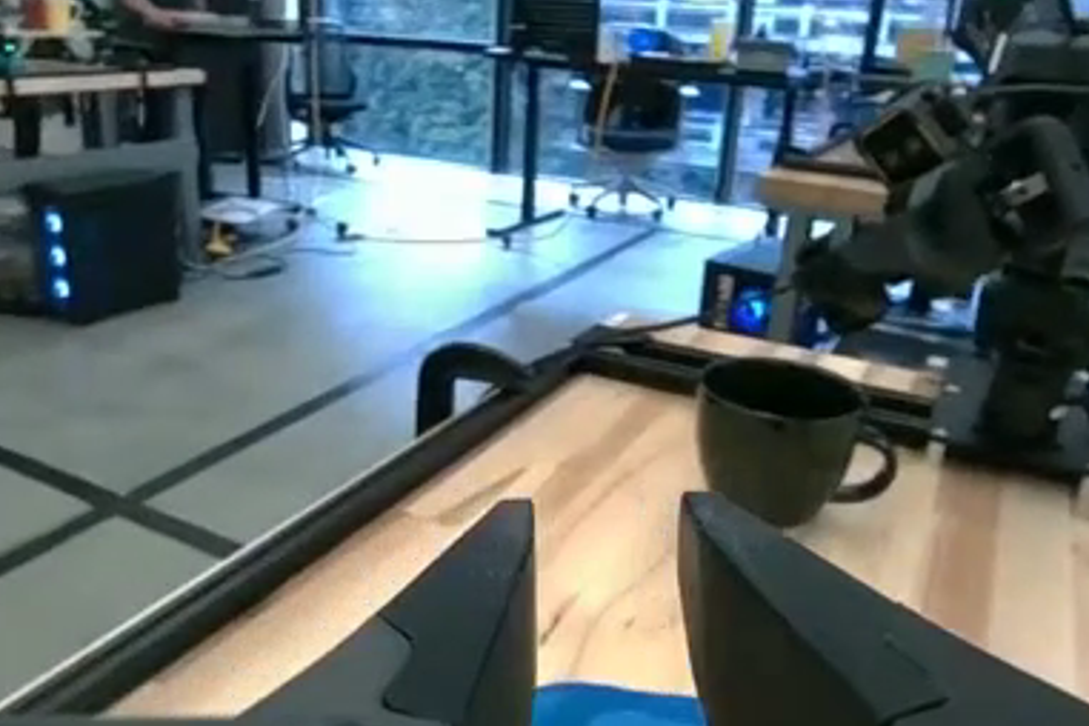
Q1. Mirror this picture across its horizontal midline: is the black mug now right or left of centre?
A1. right

Q2. If the black mug had to be moved to sit on the centre marker, should it go right or left?
A2. left

